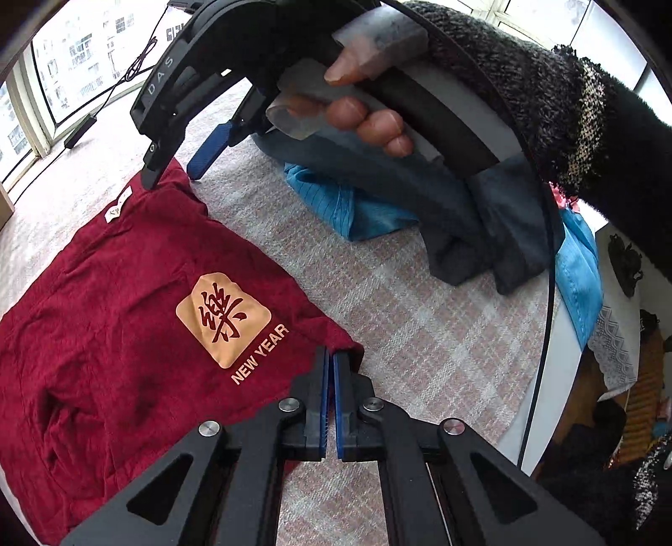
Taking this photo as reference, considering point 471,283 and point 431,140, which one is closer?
point 431,140

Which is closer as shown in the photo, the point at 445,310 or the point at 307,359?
the point at 307,359

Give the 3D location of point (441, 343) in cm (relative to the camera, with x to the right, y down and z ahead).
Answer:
(6.7, 3.7, 14.7)

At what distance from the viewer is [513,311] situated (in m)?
0.17

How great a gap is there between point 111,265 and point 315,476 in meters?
0.18

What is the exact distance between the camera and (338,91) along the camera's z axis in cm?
8.1

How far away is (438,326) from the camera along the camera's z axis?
15.1cm

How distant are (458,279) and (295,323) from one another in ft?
0.36

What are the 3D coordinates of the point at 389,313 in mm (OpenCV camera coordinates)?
(34, 17, 150)

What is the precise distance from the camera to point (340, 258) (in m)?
0.16

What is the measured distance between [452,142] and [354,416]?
0.323ft

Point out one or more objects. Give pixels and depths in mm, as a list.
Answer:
- checked tablecloth [412, 336]: 146 mm

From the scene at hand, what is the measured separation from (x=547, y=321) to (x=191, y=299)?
0.26 metres

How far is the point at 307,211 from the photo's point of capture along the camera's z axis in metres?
0.17

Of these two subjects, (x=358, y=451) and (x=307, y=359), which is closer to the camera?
(x=358, y=451)

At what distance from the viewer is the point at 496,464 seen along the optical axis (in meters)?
0.04

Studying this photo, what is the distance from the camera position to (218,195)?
0.17m

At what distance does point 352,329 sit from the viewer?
143 millimetres
